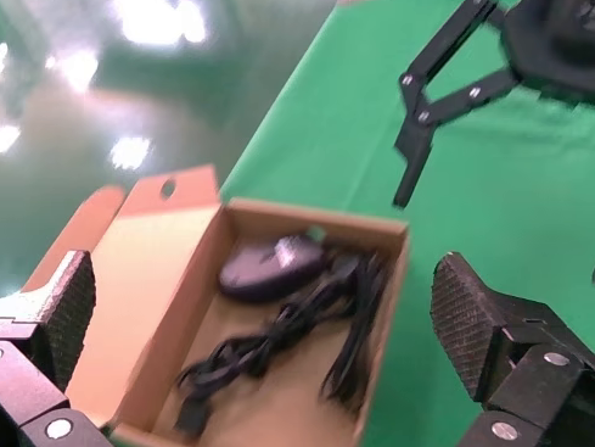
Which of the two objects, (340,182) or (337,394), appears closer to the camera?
(337,394)

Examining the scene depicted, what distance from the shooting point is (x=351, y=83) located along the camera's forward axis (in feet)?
2.33

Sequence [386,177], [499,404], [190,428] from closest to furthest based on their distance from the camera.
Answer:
1. [499,404]
2. [190,428]
3. [386,177]

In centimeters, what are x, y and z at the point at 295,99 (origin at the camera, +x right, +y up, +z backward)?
(-0.5, 16.3, -70.8)

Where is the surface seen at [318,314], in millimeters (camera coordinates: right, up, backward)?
(17, -83, -484)

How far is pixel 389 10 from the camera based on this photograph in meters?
0.80

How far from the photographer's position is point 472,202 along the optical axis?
555 millimetres

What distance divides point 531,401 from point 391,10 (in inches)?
30.89

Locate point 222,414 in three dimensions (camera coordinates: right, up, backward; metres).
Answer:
(-0.066, -0.166, -0.450)

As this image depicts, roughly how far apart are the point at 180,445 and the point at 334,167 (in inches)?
13.42

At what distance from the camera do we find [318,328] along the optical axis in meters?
0.49

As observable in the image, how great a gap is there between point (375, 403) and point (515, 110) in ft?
1.24

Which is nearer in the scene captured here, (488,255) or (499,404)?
(499,404)

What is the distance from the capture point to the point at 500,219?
1.761ft

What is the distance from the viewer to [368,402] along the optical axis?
416mm

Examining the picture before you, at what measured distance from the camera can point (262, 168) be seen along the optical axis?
63.6cm

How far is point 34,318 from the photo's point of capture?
114mm

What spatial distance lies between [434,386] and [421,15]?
54.6cm

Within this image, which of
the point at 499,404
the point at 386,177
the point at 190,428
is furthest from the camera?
the point at 386,177

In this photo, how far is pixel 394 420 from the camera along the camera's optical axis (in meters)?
0.43

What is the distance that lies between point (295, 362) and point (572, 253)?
26.5 cm

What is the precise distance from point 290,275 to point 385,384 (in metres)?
0.13

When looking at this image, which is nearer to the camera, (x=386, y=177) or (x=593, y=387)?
(x=593, y=387)
